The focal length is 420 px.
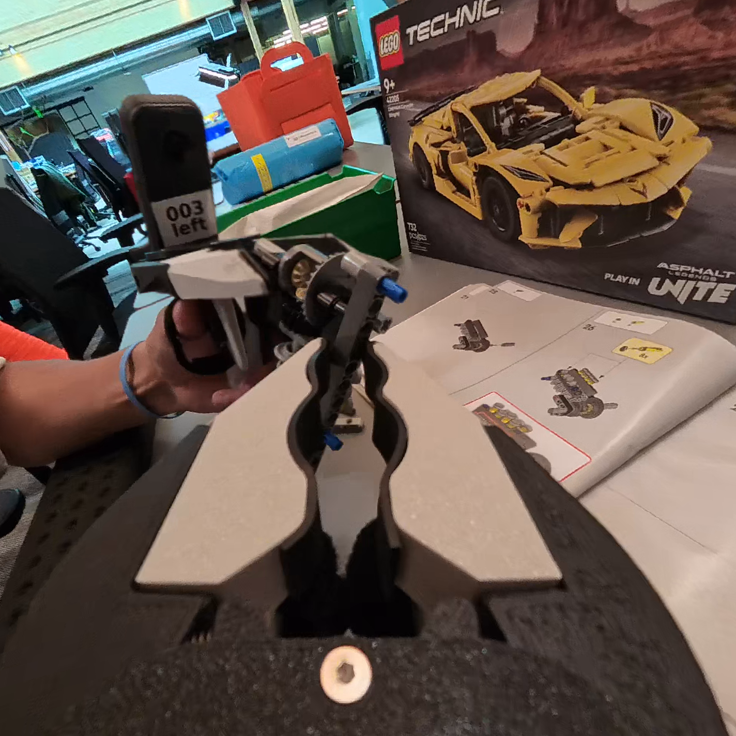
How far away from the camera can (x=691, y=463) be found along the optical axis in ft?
0.801

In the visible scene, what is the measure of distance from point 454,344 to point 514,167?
177 mm

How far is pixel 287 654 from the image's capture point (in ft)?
0.162

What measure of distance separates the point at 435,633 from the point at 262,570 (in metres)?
0.028

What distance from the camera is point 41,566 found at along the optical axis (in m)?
0.285

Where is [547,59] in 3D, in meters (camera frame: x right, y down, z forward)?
(0.138, -0.238, 0.343)

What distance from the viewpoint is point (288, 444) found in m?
0.088

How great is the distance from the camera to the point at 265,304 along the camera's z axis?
0.185 metres

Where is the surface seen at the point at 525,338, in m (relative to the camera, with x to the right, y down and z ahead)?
(0.137, -0.024, 0.376)

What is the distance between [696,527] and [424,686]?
23.7 cm

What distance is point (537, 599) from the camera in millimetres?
61

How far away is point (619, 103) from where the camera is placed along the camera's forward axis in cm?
31.8

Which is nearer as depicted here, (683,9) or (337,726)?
(337,726)

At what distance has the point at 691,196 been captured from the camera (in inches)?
12.26

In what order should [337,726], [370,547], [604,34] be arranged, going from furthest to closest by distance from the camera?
[604,34] → [370,547] → [337,726]

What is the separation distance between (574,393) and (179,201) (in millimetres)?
293

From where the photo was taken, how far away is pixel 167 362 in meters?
0.278

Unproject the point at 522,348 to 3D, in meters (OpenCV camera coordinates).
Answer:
(0.131, -0.015, 0.366)

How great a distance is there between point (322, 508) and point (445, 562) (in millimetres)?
240

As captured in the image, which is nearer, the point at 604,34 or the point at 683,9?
the point at 683,9

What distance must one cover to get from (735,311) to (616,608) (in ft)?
1.188

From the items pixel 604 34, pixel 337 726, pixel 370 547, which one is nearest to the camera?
pixel 337 726
